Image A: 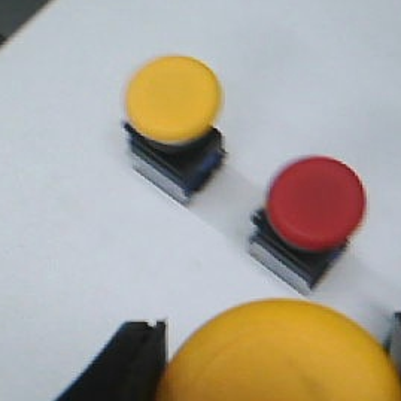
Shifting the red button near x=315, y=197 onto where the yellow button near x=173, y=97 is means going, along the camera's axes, 5.4 cm to the left, 3.9 cm up and 0.9 cm forward.
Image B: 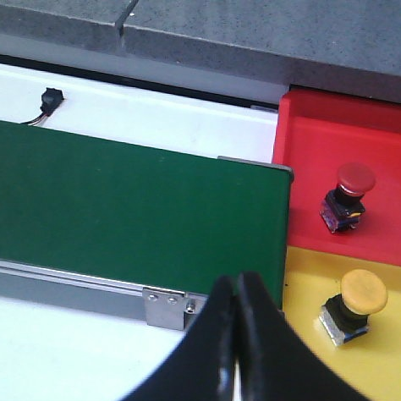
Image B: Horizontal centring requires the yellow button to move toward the left.
